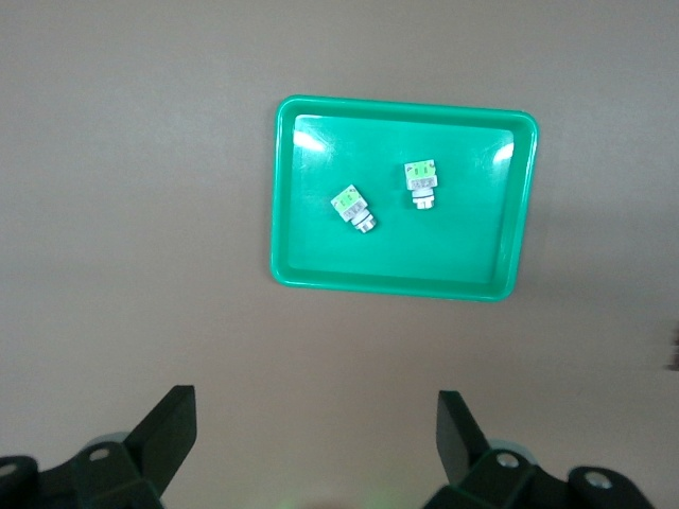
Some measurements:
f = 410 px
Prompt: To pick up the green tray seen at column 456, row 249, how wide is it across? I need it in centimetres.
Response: About 33.6 centimetres.

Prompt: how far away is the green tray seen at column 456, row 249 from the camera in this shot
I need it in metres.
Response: The green tray seen at column 456, row 249 sits about 0.581 metres away.

